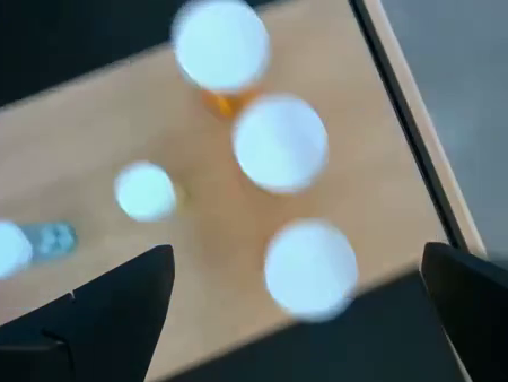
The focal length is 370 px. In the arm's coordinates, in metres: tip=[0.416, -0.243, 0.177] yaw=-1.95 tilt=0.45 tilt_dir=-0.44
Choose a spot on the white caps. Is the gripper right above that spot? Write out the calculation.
White caps: at (280, 140)
Going straight down, the gripper lands at: (290, 252)
Error right in the image ≈ -0.005 m
Error up in the image ≈ 0.053 m
Image right, in the arm's axes = (cos(yaw), sin(yaw)) = (cos(-1.95), sin(-1.95)) = (-0.370, -0.929)
Image up, in the arm's axes = (-sin(yaw), cos(yaw)) = (0.929, -0.370)
Move = error right * image right + error up * image up = -0.005 * (-0.370, -0.929) + 0.053 * (0.929, -0.370) = (0.051, -0.015) m
Goal = tip + move = (0.416, -0.243) + (0.051, -0.015) = (0.467, -0.258) m
Length of the move = sqrt(0.051^2 + (-0.015)^2) = 0.053 m
Lined up (within 0.02 m)? 0.053 >= 0.02, so no
